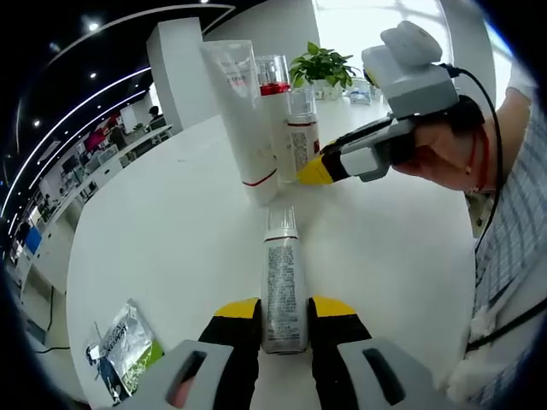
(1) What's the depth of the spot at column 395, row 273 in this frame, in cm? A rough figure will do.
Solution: 12 centimeters
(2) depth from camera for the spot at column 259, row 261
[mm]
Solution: 154 millimeters
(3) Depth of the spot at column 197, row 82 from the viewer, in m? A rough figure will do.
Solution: 1.82 meters
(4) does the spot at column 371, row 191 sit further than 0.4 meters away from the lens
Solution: no
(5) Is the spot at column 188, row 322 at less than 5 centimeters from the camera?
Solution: no
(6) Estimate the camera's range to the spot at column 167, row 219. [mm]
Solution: 223 millimeters
